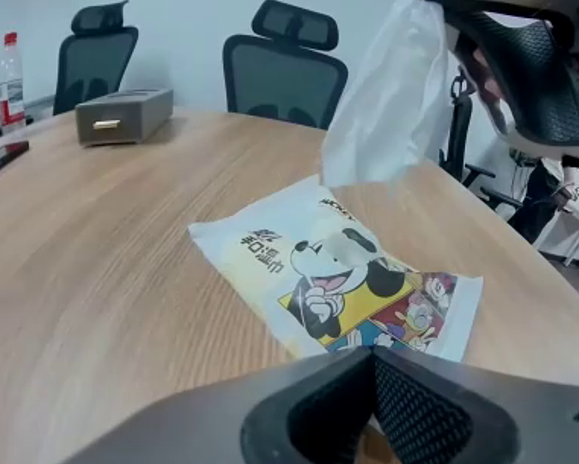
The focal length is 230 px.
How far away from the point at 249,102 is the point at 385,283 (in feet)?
3.216

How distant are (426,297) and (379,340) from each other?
0.038 meters

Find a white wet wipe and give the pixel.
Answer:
[385,96]

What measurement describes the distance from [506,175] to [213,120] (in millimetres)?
2042

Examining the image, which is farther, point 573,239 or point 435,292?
point 573,239

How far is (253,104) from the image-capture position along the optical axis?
0.899 meters

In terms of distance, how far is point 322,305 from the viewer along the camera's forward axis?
10.5 cm

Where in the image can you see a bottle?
(11, 78)

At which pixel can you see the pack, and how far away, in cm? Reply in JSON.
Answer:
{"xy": [341, 277], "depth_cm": 11.1}

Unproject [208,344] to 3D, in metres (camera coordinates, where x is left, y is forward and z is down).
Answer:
(0.045, 0.118, 0.058)

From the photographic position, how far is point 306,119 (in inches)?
38.07

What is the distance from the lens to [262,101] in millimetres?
901

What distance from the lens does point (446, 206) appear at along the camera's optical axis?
324 millimetres

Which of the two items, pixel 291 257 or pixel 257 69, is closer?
pixel 291 257

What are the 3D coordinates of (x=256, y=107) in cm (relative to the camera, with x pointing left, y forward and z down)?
(15.6, 90.4, -50.1)

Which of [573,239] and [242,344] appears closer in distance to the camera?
[242,344]

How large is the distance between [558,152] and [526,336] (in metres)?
0.152

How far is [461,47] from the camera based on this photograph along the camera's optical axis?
0.319 ft

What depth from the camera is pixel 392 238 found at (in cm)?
22.1

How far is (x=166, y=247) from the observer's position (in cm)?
17.8
